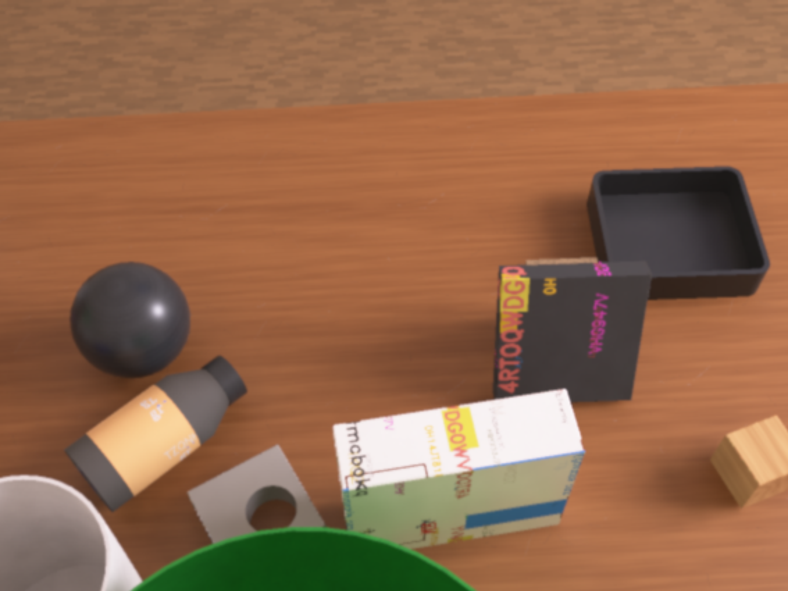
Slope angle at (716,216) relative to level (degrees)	0
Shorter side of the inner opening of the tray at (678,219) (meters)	0.089
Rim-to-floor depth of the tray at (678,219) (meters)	0.023
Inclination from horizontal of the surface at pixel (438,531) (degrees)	90
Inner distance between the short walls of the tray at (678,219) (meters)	0.100
